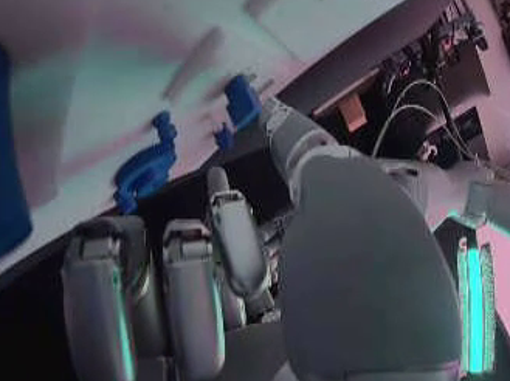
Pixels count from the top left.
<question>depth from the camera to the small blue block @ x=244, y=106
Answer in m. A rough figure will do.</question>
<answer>about 0.13 meters</answer>
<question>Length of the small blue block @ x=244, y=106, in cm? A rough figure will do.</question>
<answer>about 3 centimeters</answer>
